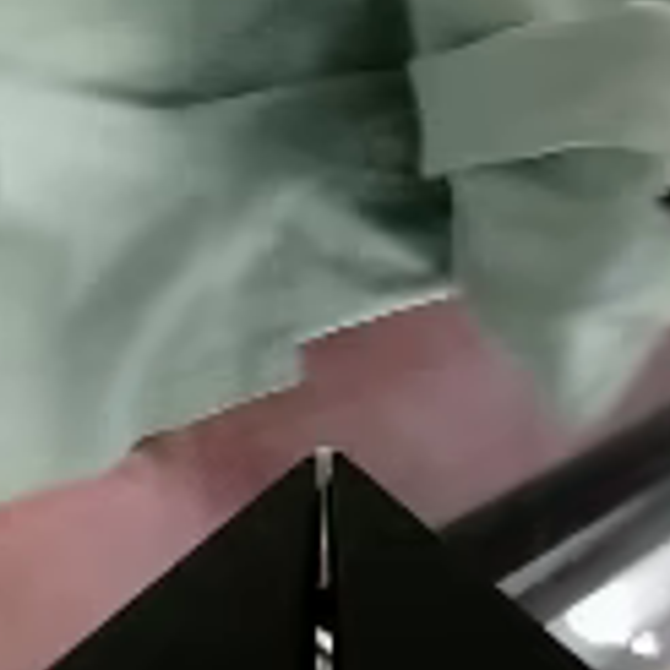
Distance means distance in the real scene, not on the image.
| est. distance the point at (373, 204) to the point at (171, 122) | 0.096 meters |
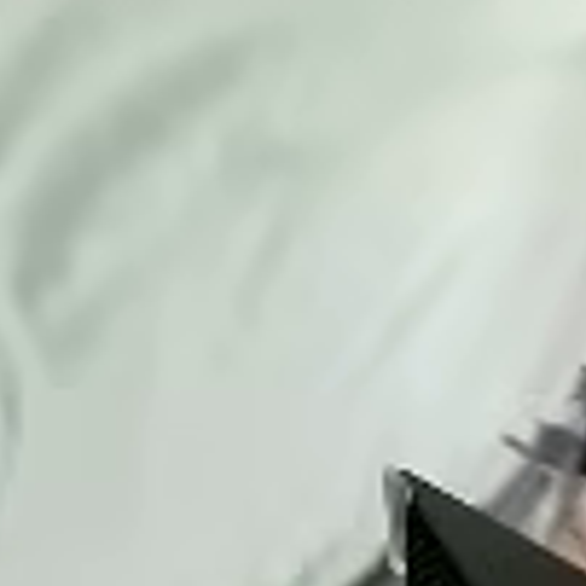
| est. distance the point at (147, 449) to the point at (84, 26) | 0.124 meters |
